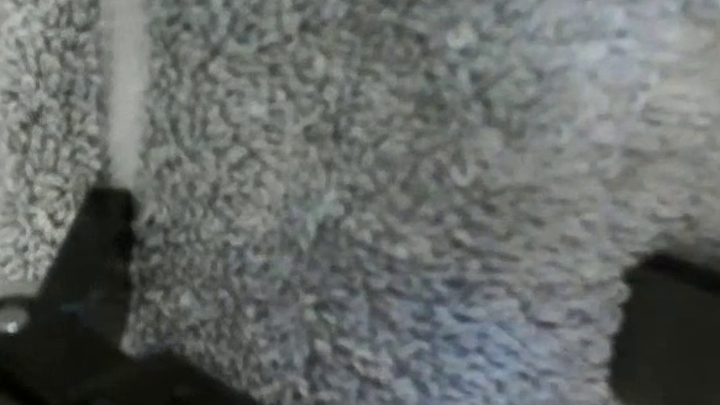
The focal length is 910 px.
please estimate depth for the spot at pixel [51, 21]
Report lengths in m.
About 0.131 m.

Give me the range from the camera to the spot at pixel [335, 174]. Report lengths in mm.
About 138 mm.

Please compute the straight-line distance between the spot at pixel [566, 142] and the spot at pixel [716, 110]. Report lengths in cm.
About 2.1 cm.

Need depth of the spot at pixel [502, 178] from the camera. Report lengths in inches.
About 5.3 in.

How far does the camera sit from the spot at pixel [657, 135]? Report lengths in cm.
About 13.5 cm.

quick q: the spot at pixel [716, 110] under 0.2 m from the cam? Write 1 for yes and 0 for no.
1

